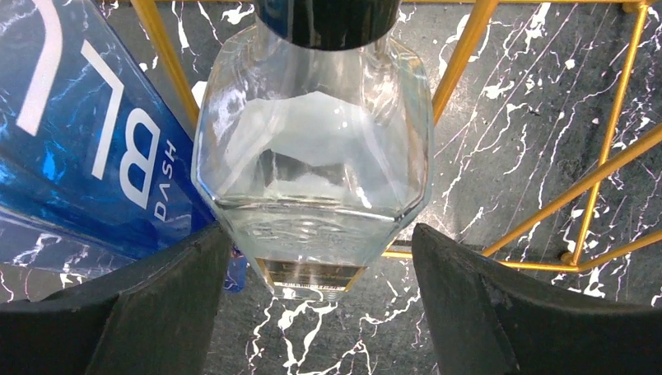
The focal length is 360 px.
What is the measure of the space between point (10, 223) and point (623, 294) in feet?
1.35

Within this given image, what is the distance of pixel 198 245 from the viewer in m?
0.11

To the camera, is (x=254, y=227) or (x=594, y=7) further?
(x=594, y=7)

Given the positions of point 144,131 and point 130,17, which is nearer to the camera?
point 144,131

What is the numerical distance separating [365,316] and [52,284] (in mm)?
271

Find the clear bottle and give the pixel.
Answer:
(312,151)

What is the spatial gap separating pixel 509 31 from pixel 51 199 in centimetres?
27.4

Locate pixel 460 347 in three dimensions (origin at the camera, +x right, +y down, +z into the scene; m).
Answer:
(0.036, 0.044, 0.098)

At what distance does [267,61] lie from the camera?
7.6 centimetres

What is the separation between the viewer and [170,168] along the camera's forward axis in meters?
0.13

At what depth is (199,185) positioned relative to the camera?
0.310 feet

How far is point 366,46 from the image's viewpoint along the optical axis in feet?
0.23

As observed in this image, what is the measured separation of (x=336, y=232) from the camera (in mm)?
104

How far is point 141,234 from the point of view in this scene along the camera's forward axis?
0.11 m

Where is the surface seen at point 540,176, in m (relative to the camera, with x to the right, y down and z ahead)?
(0.163, -0.008, 0.277)

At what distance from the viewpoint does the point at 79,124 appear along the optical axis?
0.267 ft

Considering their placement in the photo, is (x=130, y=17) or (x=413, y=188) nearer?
(x=413, y=188)

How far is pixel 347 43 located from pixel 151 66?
23.0 centimetres
